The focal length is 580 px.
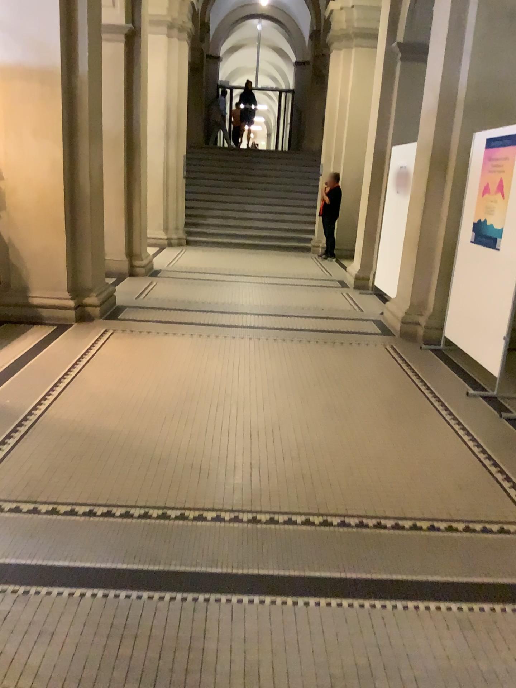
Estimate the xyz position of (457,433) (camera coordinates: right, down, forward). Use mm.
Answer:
(1230, 592, 3539)

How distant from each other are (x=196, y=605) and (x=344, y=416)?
189 cm

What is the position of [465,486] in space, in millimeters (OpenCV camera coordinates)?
(1047, 755, 2896)

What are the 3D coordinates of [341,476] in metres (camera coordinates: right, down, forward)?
(0.43, 0.71, 2.94)

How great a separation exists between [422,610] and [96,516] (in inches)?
53.5

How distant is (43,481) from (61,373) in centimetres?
149

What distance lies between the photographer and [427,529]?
99.3 inches

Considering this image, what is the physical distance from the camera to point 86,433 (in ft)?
10.6

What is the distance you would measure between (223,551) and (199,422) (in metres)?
1.25

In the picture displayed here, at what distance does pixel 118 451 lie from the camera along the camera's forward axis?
9.98 ft

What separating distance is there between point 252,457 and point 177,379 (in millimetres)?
1240

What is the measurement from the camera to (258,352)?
486 centimetres

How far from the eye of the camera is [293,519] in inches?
101

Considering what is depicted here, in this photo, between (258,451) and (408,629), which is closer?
(408,629)

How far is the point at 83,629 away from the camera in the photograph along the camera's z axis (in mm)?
1870

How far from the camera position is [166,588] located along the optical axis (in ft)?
6.78

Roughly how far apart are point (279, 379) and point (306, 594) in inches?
89.5

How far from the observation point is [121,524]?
2.42 meters

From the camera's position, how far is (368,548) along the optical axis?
238 cm
